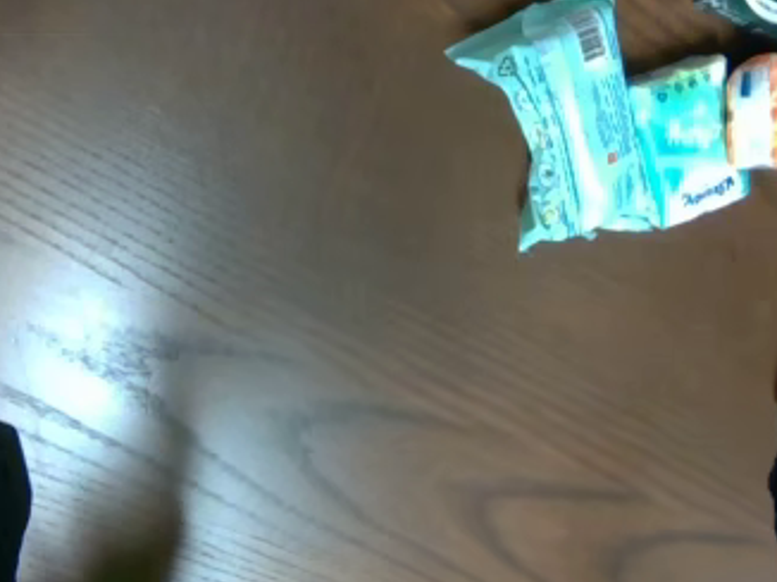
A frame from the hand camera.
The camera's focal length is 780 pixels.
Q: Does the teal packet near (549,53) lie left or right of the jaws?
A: right
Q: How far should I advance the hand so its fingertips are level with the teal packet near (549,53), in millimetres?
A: 268
